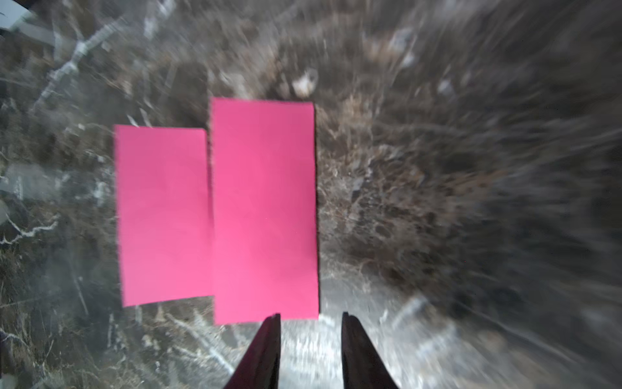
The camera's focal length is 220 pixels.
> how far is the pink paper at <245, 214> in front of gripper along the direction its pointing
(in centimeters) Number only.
5.3
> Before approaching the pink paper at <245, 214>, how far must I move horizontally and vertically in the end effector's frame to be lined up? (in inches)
1.6 left and 0.8 up
